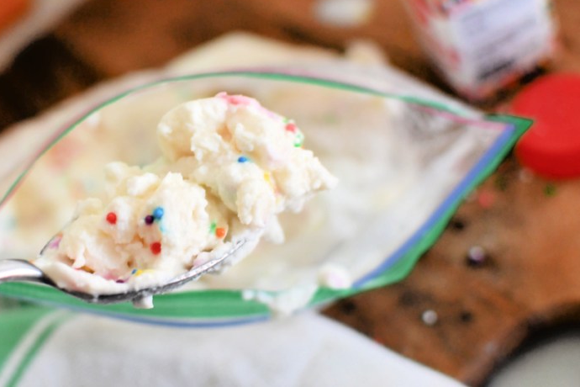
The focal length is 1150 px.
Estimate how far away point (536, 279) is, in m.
0.290
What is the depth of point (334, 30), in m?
0.362
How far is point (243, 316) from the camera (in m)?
0.274
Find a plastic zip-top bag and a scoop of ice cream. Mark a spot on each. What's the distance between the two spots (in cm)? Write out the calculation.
Plastic zip-top bag: pixel (321, 241), depth: about 29.3 cm
Scoop of ice cream: pixel (188, 197), depth: about 22.1 cm
Gap in the image plane: about 3.8 cm
Depth gap = 29.3 - 22.1 = 7.2 cm
Distance = sqrt(gap in the image plane^2 + depth gap^2) = sqrt(3.8^2 + 7.2^2) = 8.1 cm
